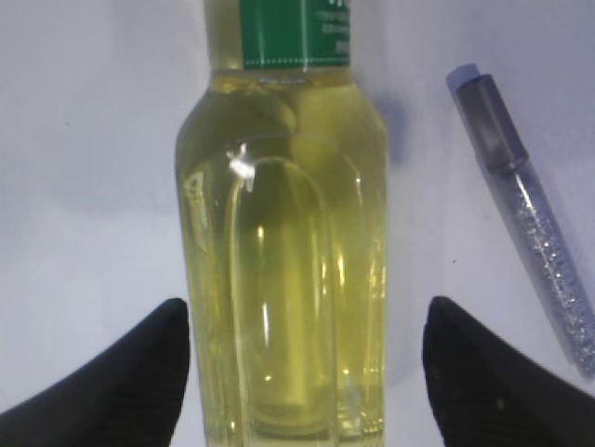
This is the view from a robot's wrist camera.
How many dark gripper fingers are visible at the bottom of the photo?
There are two dark gripper fingers visible.

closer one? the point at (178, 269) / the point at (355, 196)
The point at (355, 196)

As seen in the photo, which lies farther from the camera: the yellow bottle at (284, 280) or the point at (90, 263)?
The point at (90, 263)

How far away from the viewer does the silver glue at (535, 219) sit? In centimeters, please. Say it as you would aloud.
Sixteen centimetres

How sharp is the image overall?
Slightly soft and blurry

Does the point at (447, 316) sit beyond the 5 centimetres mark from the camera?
Yes

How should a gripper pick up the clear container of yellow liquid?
Grip it firmly but gently around its sides, and keep it steady so it doesn't slip or spill.

